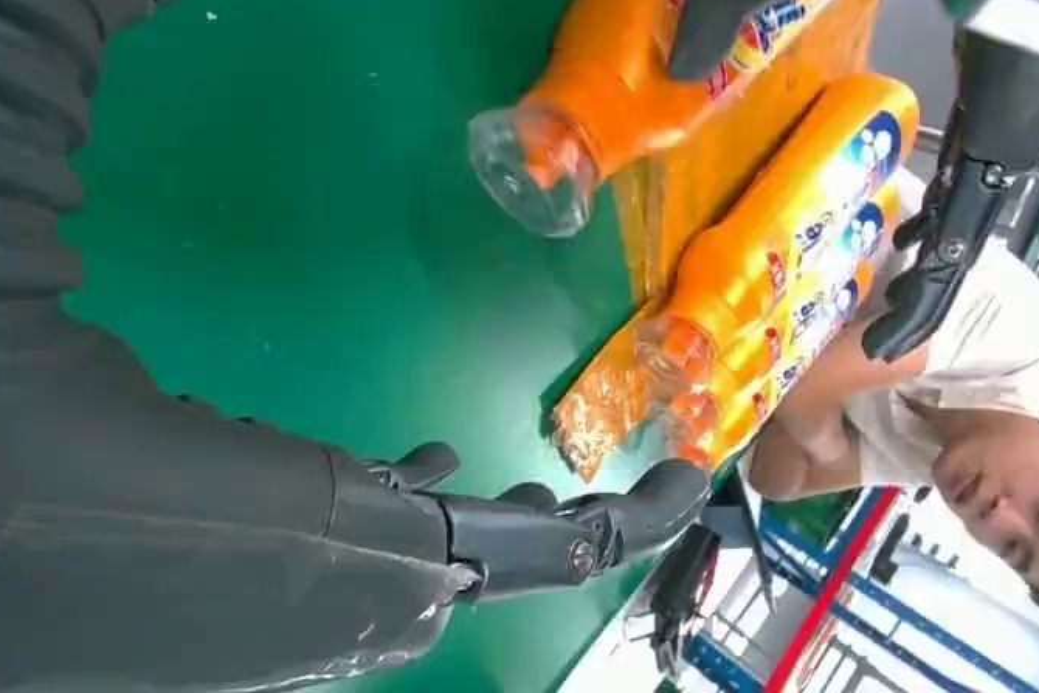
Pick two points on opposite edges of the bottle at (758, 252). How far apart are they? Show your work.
True span ≈ 26.5 cm
Edges: (650, 374), (905, 87)
Span in the image = √((905 - 650)² + (374 - 87)²) = 384 px
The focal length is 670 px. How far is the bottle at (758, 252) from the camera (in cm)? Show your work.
Depth = focal length · true span / span in the image = 670 · 26.5 / 384 = 46.2 cm
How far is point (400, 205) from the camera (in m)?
0.28
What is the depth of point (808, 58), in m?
0.46
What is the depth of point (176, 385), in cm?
24.2
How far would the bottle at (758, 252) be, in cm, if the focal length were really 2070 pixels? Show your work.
Depth = focal length · true span / span in the image = 2070 · 26.5 / 384 = 142.9 cm
